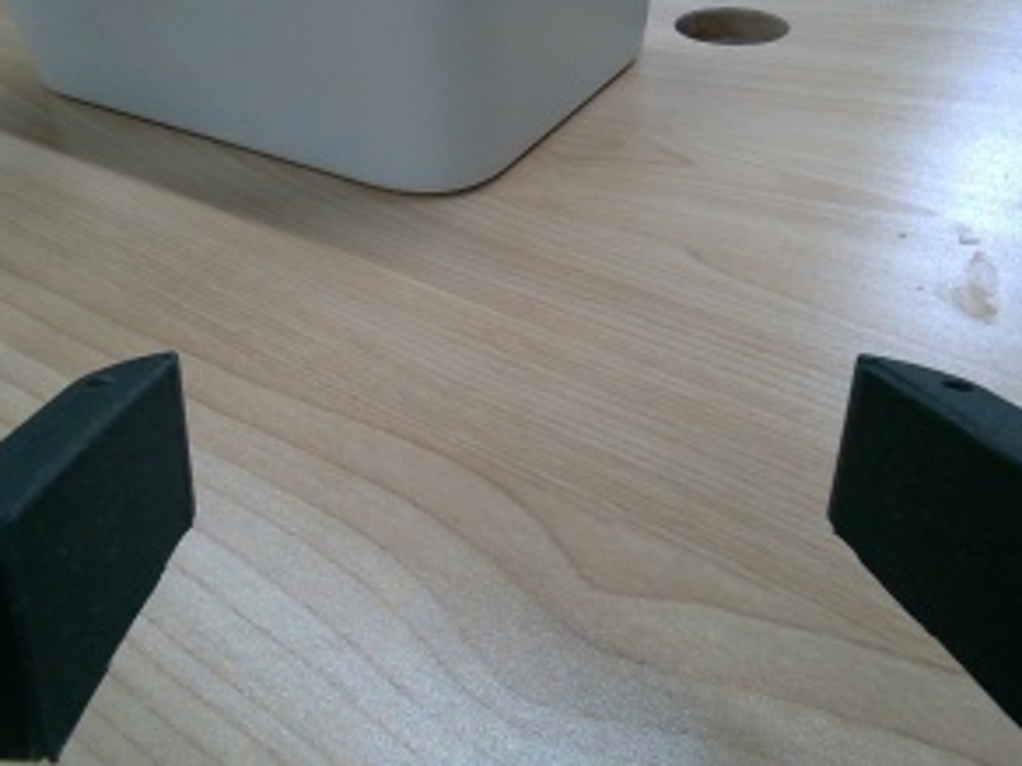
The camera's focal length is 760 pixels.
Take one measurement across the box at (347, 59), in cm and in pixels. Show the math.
Physical size ≈ 24.5 cm
Edge pixels: (36, 59), (631, 59)
Size in the image = 631 - 36 = 595 px
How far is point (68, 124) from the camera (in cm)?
31.2
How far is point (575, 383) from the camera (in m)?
0.18
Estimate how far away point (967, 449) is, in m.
0.07
